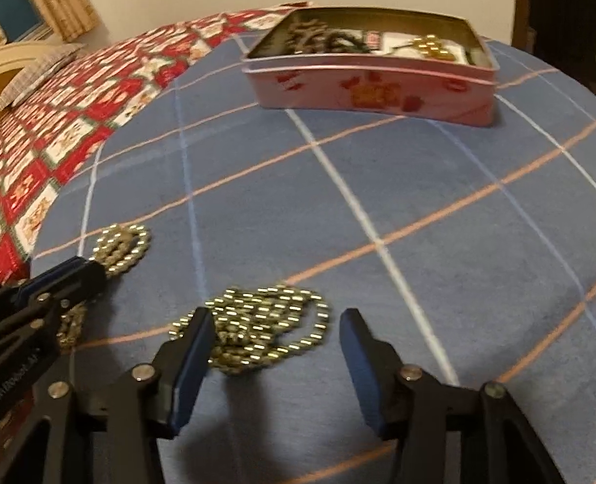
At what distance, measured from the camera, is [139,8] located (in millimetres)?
1450

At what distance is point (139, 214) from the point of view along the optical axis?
0.615 feet

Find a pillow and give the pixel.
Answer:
(37, 73)

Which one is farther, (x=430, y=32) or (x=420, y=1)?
(x=420, y=1)

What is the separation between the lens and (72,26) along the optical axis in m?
1.132

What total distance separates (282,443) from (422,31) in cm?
37.0

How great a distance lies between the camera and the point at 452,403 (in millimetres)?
68

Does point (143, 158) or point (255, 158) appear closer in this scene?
point (255, 158)

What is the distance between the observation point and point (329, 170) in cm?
17.9

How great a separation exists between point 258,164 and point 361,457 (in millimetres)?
177

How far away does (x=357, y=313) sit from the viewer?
0.112m

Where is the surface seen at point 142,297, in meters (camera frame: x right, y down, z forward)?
(-0.087, 0.031, 0.150)

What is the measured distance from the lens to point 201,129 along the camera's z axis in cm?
23.2

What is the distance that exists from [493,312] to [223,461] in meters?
0.133

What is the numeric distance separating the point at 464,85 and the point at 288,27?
197 millimetres

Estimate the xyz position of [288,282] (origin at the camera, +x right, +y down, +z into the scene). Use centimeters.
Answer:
(-0.4, 1.9, 14.3)

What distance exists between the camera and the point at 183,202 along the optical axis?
0.187 m

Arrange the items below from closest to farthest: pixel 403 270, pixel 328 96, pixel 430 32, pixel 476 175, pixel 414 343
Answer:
1. pixel 414 343
2. pixel 403 270
3. pixel 476 175
4. pixel 328 96
5. pixel 430 32
